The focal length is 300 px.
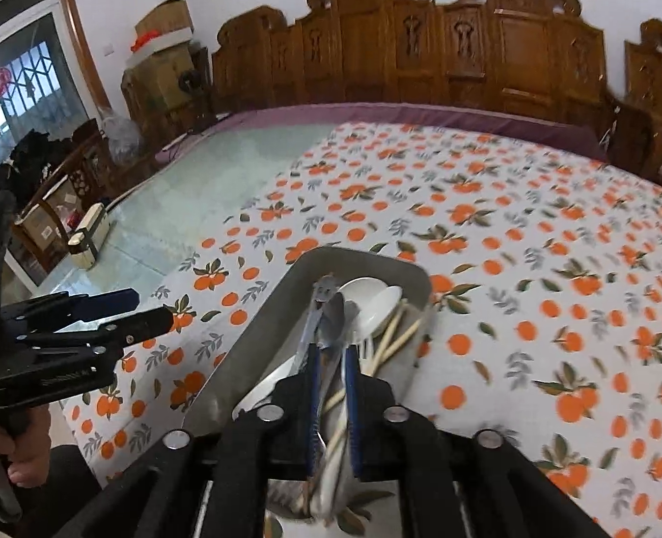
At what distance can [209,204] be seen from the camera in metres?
0.534

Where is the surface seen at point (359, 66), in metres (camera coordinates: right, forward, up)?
(0.127, 1.151, 0.922)

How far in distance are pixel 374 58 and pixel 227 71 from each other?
0.992m

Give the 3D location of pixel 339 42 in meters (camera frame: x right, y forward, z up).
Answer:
(0.037, 1.129, 1.063)

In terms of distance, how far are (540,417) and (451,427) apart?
76 mm

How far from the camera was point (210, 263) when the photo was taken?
0.389 metres

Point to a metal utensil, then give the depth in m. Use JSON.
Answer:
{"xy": [331, 313], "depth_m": 0.229}

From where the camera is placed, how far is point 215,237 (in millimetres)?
432

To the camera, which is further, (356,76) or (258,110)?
(258,110)

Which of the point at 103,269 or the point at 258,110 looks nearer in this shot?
the point at 103,269

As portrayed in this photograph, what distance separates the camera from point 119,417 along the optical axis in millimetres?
239

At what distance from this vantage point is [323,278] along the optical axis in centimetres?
27.9

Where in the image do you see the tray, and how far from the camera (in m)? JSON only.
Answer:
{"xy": [255, 337], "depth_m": 0.237}

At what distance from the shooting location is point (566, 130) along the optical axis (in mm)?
758

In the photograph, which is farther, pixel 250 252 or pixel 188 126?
pixel 188 126

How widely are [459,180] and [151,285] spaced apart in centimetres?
48.9

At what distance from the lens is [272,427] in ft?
0.235

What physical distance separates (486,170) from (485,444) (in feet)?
1.540

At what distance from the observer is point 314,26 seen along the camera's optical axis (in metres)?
1.135
